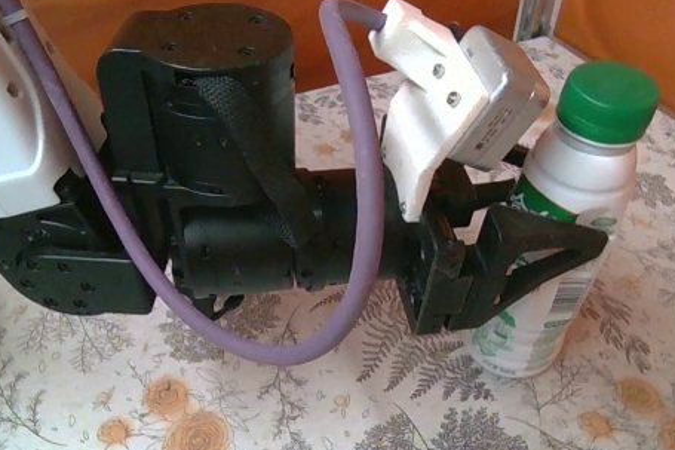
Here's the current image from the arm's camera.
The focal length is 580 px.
> When the green cap at pixel [610, 100] is dragged toward the photo's centre, which side of it leads, left or right? Answer in JSON.
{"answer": "left"}
> Measuring sideways from the green cap at pixel [610, 100], which edge of the frame, left or right, could a ruler reach only in the longest distance? Answer in JSON.
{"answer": "left"}
